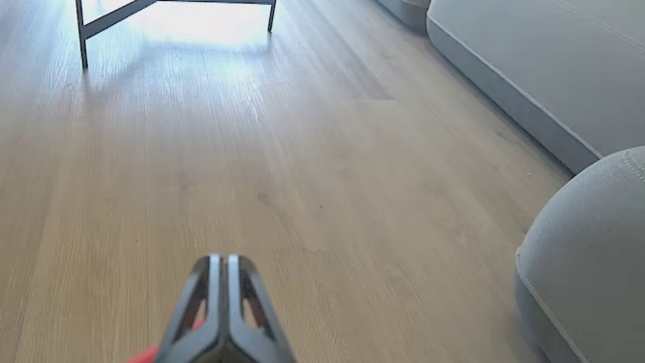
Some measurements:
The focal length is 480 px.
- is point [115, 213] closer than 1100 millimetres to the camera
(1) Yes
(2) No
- (1)
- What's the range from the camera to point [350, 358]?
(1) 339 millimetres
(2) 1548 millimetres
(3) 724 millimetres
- (3)
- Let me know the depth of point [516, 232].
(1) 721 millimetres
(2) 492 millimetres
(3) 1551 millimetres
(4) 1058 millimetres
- (4)
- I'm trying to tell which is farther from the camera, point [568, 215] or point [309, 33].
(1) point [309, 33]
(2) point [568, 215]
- (1)
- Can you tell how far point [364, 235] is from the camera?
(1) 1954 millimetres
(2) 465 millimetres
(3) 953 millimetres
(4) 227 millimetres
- (3)
